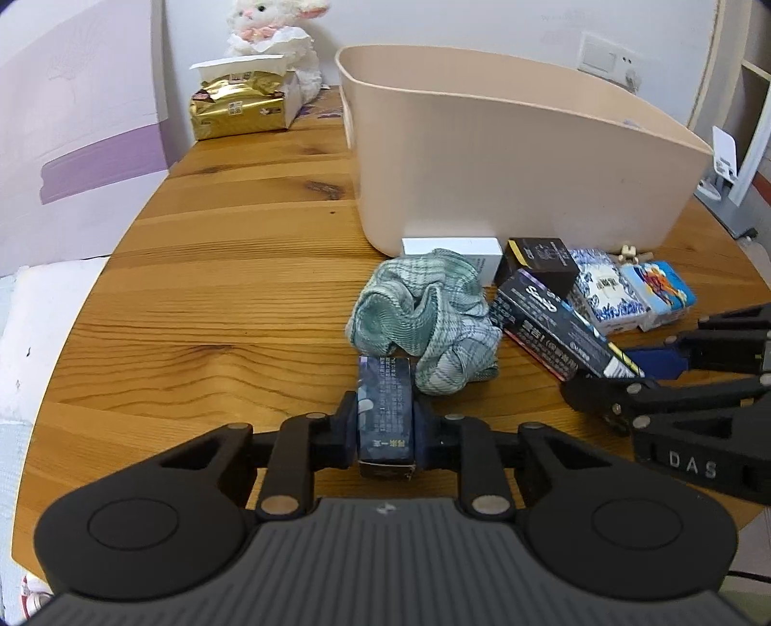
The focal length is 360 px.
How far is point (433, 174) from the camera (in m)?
0.176
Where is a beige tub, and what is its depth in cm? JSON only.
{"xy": [506, 164], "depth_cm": 17.1}
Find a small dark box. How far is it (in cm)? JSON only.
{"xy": [385, 413], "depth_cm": 12.6}
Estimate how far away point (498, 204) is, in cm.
19.4
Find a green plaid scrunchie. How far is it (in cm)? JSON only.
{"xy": [425, 318], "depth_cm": 16.6}
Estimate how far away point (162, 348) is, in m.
0.192
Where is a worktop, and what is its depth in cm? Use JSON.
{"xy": [231, 289], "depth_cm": 22.4}
